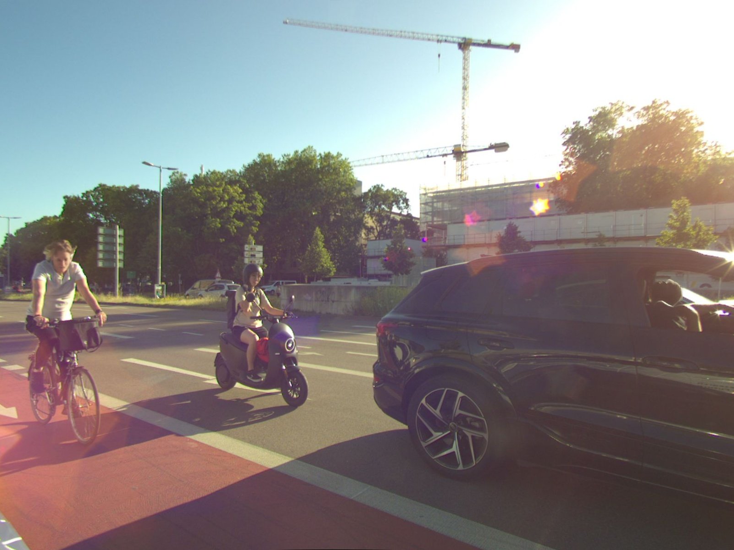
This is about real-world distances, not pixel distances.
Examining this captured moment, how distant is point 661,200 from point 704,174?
4.21 m

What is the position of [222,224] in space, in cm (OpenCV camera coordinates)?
(-1959, -665, 6044)

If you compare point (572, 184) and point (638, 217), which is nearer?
point (638, 217)

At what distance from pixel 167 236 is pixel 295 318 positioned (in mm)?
57972

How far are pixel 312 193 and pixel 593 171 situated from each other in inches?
1686

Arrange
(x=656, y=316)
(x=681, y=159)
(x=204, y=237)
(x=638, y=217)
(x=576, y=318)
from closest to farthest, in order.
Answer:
(x=656, y=316)
(x=576, y=318)
(x=638, y=217)
(x=681, y=159)
(x=204, y=237)

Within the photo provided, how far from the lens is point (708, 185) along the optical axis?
47394 mm

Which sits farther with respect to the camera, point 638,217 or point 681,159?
point 681,159

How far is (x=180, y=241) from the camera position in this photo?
5930cm

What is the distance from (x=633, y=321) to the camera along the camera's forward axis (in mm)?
2897

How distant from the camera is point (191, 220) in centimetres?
6201

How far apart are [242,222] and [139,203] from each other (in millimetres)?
19963

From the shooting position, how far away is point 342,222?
7912 centimetres

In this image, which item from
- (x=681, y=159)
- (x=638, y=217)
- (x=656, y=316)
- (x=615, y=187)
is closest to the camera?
(x=656, y=316)

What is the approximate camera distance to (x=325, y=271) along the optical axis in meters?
40.4

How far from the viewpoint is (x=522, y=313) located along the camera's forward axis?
3190mm

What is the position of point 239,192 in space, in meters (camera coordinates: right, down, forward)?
(-18.33, -11.44, 64.32)

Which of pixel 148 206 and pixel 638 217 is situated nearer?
pixel 638 217

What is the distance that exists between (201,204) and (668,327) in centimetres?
6537

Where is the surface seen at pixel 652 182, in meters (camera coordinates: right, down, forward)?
(31.22, -9.95, 52.59)

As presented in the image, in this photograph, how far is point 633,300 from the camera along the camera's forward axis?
2.81 m

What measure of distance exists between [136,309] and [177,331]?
12.6 meters

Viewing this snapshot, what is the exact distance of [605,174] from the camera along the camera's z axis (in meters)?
56.2
